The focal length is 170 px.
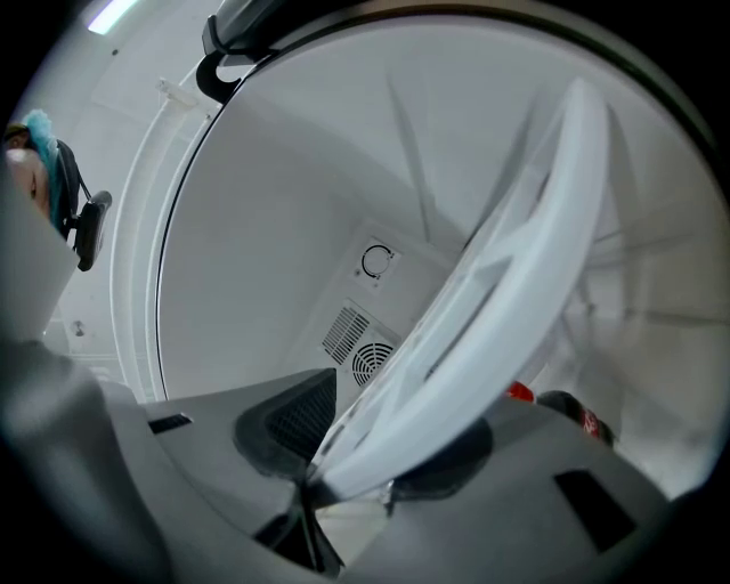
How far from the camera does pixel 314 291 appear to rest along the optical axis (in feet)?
0.792

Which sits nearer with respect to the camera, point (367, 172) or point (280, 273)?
point (367, 172)

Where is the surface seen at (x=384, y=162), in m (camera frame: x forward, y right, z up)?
(0.083, 0.010, 0.070)

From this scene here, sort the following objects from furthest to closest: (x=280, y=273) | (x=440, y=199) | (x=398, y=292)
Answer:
(x=398, y=292) > (x=280, y=273) > (x=440, y=199)

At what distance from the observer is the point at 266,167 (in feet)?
0.332

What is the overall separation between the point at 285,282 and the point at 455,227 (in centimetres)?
17.8

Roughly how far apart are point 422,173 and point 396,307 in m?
0.168

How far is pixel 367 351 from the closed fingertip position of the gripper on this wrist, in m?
0.124

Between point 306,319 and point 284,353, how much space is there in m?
0.072

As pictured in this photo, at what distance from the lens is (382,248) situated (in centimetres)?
22.7

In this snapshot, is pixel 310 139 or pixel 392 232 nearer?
pixel 310 139

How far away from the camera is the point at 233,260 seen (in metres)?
0.123

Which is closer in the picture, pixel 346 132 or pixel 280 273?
pixel 346 132

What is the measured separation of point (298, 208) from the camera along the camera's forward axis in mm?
145

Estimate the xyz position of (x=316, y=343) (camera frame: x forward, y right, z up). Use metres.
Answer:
(0.270, -0.081, -0.091)

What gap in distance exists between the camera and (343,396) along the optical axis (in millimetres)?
251

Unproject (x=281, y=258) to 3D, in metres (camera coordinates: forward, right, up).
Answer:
(0.164, -0.086, 0.031)

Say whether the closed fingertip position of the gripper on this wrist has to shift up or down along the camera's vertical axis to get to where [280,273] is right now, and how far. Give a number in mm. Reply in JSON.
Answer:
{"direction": "up", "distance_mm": 70}

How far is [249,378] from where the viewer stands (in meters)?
0.215

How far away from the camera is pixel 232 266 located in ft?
0.408

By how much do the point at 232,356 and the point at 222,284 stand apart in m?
0.103

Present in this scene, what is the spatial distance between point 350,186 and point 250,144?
3.68 inches

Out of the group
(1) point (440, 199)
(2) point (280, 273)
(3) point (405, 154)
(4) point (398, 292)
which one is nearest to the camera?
(3) point (405, 154)

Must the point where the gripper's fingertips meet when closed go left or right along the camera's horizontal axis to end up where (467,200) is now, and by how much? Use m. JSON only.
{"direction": "right", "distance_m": 0.057}

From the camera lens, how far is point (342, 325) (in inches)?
9.89

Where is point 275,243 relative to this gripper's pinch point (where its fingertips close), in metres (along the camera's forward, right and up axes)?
(0.042, -0.078, 0.096)

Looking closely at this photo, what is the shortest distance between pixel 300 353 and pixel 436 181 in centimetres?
30.8
